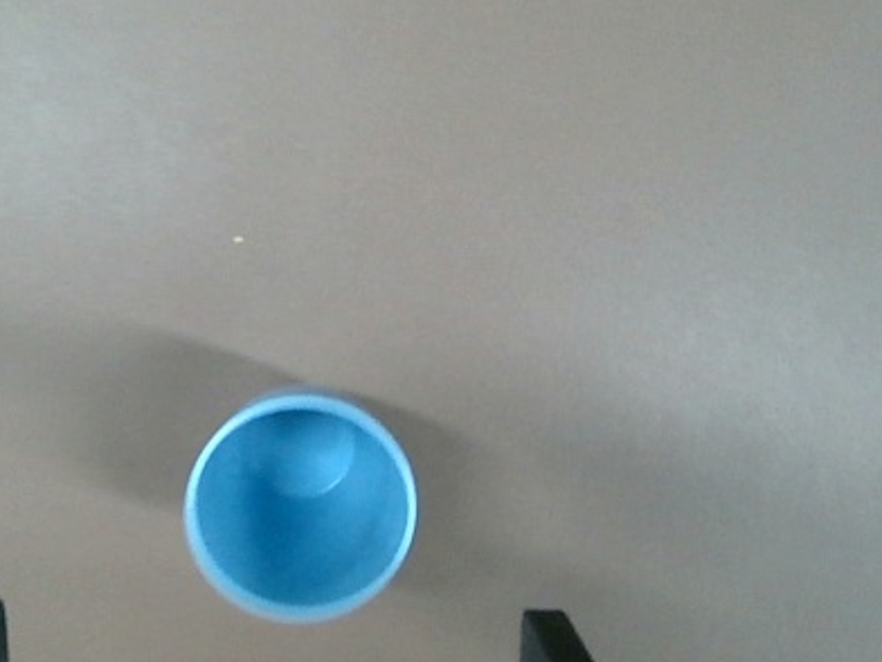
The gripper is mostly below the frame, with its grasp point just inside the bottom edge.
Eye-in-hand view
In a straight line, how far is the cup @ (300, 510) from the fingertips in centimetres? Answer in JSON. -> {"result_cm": 23.9}
